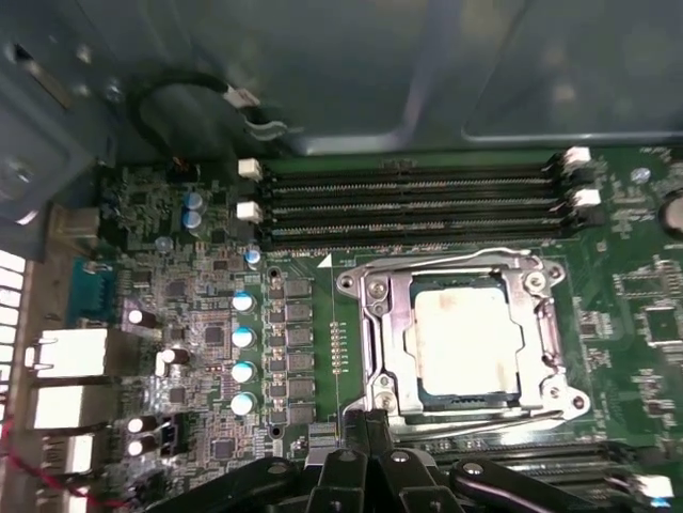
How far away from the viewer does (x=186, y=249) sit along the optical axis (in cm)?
19.3

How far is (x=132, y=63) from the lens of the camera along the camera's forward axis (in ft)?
0.47

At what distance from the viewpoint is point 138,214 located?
7.77 inches

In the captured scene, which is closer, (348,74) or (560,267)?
(348,74)

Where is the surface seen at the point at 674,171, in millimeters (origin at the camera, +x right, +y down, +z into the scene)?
(167, -45, 209)

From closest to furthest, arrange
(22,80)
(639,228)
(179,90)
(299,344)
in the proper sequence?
(22,80)
(179,90)
(299,344)
(639,228)

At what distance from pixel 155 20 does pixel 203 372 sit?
131 millimetres

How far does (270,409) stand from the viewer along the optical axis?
0.577 feet

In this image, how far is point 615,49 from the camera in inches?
5.87

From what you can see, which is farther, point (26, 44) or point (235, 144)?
point (235, 144)

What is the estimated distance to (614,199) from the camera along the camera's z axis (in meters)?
0.20

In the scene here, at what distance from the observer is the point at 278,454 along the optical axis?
0.563 feet

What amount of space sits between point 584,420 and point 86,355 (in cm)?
19.9

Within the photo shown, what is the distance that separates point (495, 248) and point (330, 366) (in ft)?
0.30

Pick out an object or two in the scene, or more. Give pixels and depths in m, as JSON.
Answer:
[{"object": "cpu", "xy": [470, 337], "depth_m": 0.177}, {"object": "green motherboard", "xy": [192, 320], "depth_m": 0.185}]

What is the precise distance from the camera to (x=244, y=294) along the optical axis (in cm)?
18.0

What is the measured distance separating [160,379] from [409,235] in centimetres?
12.6

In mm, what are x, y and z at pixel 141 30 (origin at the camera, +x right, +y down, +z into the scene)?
(-62, -73, 131)
